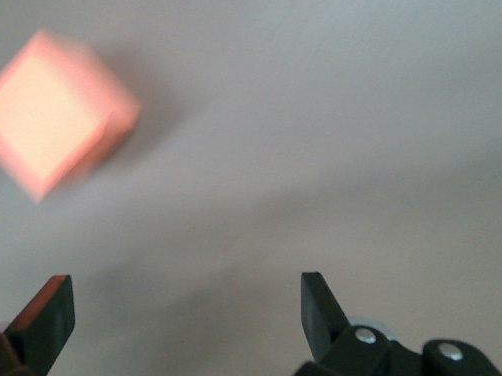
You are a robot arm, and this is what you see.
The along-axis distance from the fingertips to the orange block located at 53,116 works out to 0.045 m.
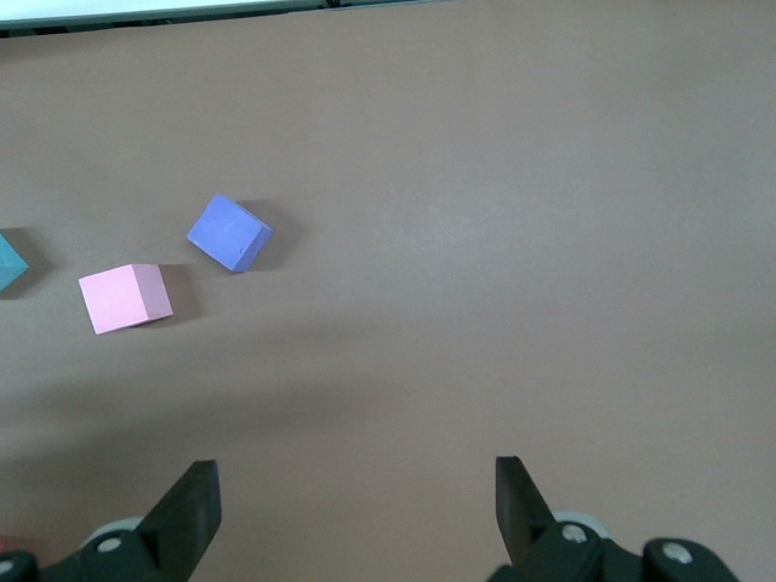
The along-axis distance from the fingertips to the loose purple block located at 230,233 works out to 0.339 m.
